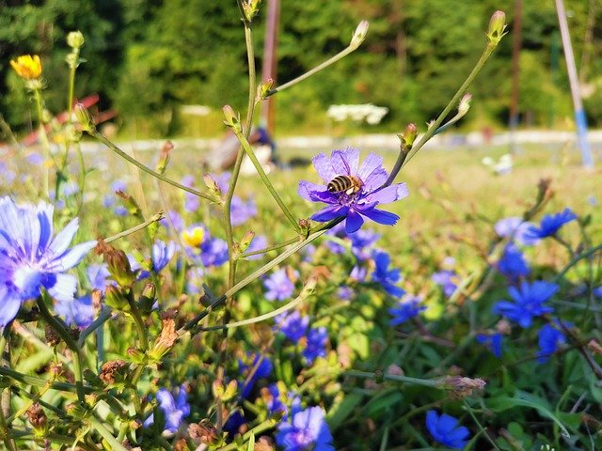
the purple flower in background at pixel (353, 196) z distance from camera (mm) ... 306
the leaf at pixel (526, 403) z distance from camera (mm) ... 389
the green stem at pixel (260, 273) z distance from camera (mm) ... 299
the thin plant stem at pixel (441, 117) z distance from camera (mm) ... 305
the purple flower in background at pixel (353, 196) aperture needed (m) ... 0.035
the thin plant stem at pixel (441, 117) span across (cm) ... 0.2
